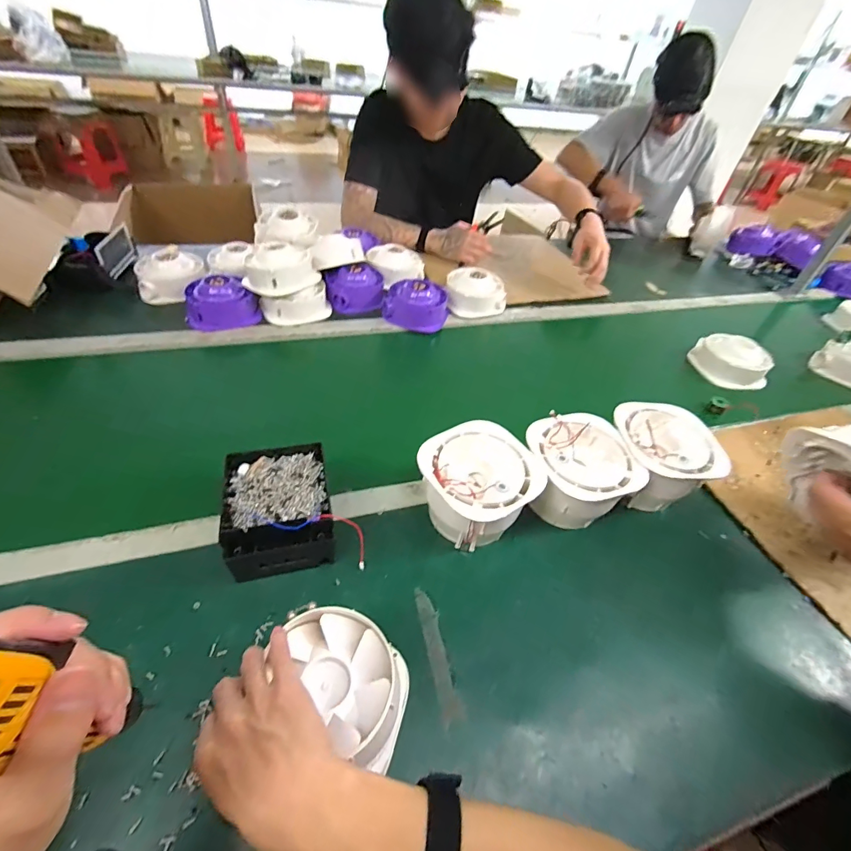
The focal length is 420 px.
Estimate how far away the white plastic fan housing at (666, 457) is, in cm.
62.3
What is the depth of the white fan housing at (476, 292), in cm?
97.2
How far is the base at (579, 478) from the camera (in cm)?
58.6
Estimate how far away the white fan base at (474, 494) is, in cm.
55.5
